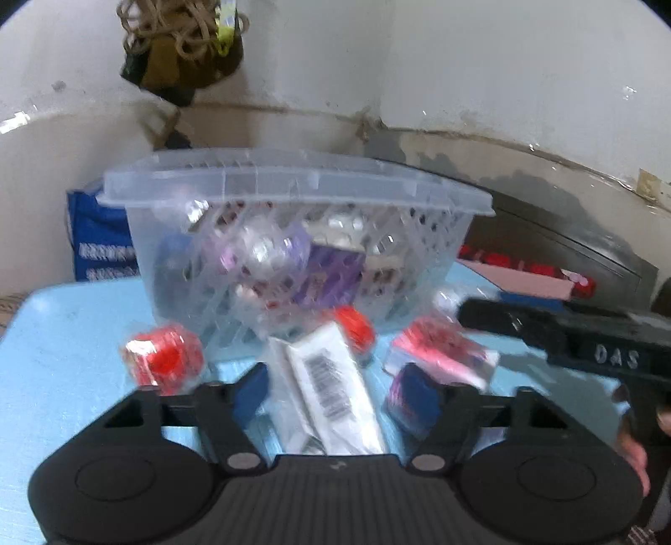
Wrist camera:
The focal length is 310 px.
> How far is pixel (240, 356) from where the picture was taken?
roughly 8.2 in
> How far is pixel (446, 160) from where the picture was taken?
roughly 40.9 in
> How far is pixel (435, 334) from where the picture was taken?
roughly 8.5 in
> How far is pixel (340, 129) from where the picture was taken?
roughly 43.1 in
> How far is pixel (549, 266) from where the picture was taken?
roughly 31.0 in
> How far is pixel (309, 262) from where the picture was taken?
roughly 7.4 in
